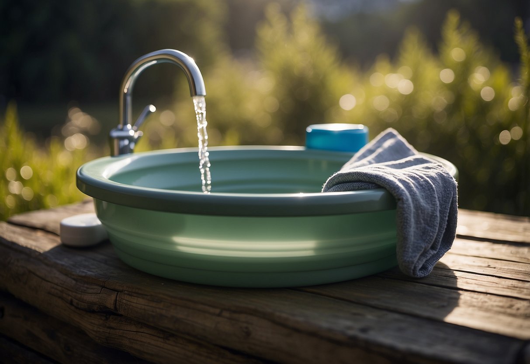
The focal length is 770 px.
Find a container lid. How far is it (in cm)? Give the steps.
Position in the image: (336, 137)
Edges: (306, 137), (367, 136)
Size in pixels = √((367 - 306)² + (137 - 136)²) = 61 px
Physical size ≈ 8.1 cm
Depth = focal length × physical size / size in pixels = 770 × 8.1 / 61 = 102.2 cm
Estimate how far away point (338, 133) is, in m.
1.01
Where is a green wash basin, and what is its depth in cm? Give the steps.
Position in the image: (241, 215)
Edges: (79, 189), (395, 231)
Size in pixels = √((395 - 79)² + (231 - 189)²) = 319 px
Physical size ≈ 30.3 cm
Depth = focal length × physical size / size in pixels = 770 × 30.3 / 319 = 73.1 cm
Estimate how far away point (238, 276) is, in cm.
73.7
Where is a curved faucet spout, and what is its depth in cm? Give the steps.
Position in the image: (141, 64)
Edges: (111, 154), (182, 52)
Size in pixels = √((182 - 111)² + (154 - 52)²) = 124 px
Physical size ≈ 14.9 cm
Depth = focal length × physical size / size in pixels = 770 × 14.9 / 124 = 92.5 cm
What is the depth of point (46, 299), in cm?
83.3
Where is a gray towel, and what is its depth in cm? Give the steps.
Position in the image: (410, 196)
Edges: (368, 143), (445, 252)
Size in pixels = √((445 - 368)² + (252 - 143)²) = 133 px
Physical size ≈ 12.9 cm
Depth = focal length × physical size / size in pixels = 770 × 12.9 / 133 = 74.7 cm
